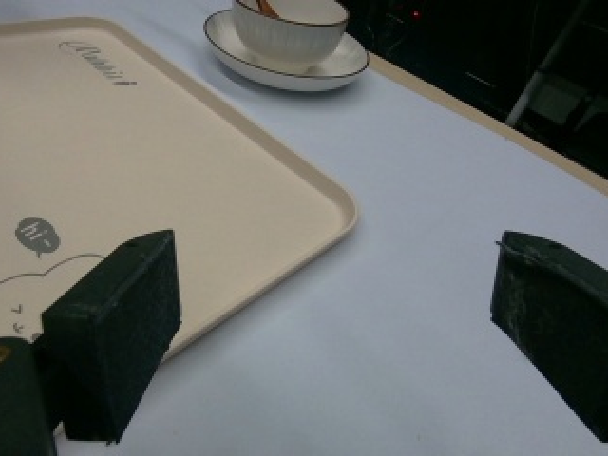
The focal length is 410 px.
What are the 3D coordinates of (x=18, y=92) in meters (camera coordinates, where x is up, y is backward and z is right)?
(0.111, -0.332, -0.233)

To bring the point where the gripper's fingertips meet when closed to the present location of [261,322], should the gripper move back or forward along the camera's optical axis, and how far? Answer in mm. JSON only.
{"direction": "forward", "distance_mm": 116}

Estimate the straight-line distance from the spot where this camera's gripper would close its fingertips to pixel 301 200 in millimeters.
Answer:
195

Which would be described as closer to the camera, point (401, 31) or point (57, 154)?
point (57, 154)

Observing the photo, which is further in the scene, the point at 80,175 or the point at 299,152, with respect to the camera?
the point at 299,152

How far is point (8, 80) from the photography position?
340 mm

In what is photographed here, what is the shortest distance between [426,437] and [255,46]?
0.357 metres

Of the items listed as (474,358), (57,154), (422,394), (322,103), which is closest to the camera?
(422,394)

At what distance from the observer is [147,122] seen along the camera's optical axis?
1.104 ft

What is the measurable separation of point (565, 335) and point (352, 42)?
462 millimetres

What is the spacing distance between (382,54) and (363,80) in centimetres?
162.9

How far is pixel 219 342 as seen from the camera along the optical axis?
0.704 feet

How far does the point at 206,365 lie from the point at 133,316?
14.1 cm

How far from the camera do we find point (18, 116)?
310 mm

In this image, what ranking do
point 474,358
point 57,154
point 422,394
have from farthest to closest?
point 57,154 → point 474,358 → point 422,394

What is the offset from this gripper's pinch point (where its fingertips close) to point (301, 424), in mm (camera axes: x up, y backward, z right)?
(-86, -82, -9)

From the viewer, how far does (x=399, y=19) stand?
1928 mm

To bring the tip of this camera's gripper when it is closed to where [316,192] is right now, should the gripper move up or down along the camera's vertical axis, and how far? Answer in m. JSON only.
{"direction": "up", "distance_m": 0.033}

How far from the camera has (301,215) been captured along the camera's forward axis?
0.295 m

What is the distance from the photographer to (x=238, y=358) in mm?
211

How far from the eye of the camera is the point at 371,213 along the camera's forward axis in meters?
0.315

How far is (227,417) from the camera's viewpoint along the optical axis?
7.46 inches

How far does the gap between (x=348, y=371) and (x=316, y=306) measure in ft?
0.138

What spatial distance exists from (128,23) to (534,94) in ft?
4.960

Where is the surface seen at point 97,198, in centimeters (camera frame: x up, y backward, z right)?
(1.9, -26.7, -13.4)

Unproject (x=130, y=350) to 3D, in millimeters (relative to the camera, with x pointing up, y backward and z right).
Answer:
(-22, -74, -31)

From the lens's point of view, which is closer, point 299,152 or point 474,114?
point 299,152
